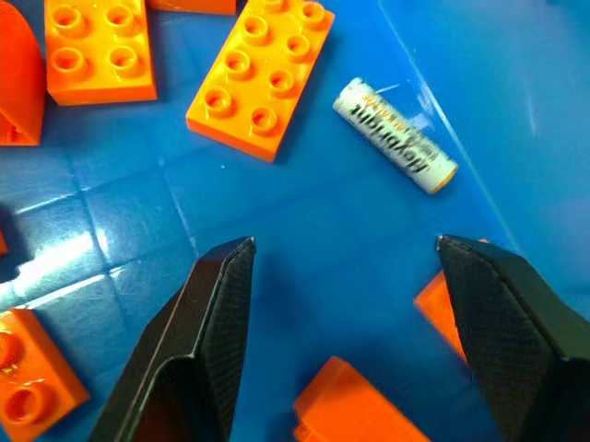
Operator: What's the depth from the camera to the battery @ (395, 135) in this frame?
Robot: 12.1 centimeters
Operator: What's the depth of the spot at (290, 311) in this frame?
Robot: 11.0 centimeters
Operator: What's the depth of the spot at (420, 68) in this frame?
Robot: 14.3 centimeters
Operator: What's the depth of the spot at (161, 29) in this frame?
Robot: 12.8 centimeters
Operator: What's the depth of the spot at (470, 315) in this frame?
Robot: 8.3 centimeters
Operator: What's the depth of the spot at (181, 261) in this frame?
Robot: 11.0 centimeters
